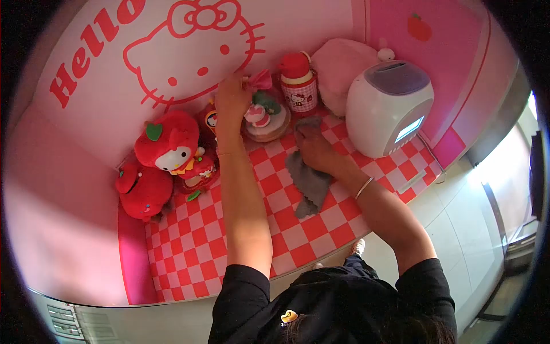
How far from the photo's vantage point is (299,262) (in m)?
0.32

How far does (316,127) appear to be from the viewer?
0.41 meters

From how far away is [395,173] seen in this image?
34.2 centimetres

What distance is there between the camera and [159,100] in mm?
338

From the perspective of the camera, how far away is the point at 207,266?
365 mm

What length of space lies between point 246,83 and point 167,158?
24.8cm

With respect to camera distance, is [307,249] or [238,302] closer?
[238,302]

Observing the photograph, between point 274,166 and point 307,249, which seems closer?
point 307,249

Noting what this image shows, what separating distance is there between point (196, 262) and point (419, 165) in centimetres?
60.3

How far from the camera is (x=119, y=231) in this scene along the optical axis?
0.39 m

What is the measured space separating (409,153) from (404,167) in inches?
1.71

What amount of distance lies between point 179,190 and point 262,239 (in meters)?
0.32

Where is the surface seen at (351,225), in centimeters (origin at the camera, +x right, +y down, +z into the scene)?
(15.8, 10.2, 32.9)

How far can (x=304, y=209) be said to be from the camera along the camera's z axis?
0.37 meters

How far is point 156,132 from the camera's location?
30.4 cm

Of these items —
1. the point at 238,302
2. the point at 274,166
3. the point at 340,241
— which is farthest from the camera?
the point at 274,166

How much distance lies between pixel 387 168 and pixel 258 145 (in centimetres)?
33.1

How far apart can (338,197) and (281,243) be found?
156 mm

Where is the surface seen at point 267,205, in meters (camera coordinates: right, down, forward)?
(-0.014, 0.068, 0.393)

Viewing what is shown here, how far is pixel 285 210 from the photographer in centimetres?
37.8

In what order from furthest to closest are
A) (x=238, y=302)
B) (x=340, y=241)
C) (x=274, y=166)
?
(x=274, y=166) → (x=340, y=241) → (x=238, y=302)

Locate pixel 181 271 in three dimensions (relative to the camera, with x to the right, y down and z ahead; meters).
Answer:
(-0.247, 0.255, 0.373)
